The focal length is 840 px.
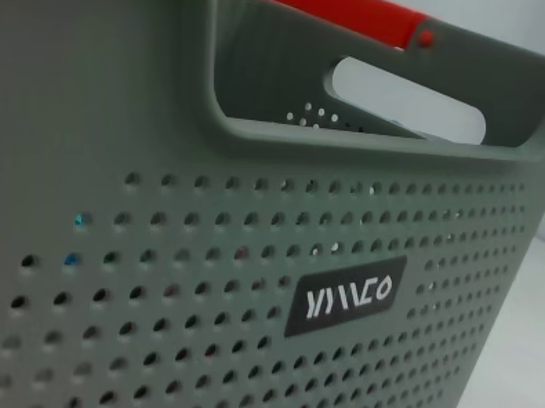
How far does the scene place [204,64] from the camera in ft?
0.61

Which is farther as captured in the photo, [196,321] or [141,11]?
[196,321]

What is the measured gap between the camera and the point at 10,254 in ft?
0.61

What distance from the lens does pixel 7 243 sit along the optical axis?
0.18 meters

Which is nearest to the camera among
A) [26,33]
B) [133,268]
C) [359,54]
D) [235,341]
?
[26,33]

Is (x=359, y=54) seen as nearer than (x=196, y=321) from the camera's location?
No

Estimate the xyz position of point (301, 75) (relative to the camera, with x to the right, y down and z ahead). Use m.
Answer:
(0.018, -0.079, 0.514)

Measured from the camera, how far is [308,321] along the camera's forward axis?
0.27 metres

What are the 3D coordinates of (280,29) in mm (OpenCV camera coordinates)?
(5, -107, 517)

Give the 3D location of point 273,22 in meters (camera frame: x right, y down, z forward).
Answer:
(0.001, -0.111, 0.517)

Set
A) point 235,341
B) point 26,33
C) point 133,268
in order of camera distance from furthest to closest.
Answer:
point 235,341
point 133,268
point 26,33

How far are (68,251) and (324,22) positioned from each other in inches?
13.35

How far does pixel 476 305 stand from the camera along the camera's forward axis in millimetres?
366

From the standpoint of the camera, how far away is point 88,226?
0.643ft

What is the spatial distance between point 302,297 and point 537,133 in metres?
0.14

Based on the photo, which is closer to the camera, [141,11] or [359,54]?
[141,11]

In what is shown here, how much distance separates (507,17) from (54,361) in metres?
0.65

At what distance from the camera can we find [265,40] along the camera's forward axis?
52.0 centimetres

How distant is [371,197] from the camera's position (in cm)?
26.2

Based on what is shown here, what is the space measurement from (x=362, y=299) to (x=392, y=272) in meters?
0.02

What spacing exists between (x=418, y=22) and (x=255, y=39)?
0.345 feet

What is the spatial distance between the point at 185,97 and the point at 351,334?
0.416ft

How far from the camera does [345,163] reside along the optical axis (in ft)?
0.80
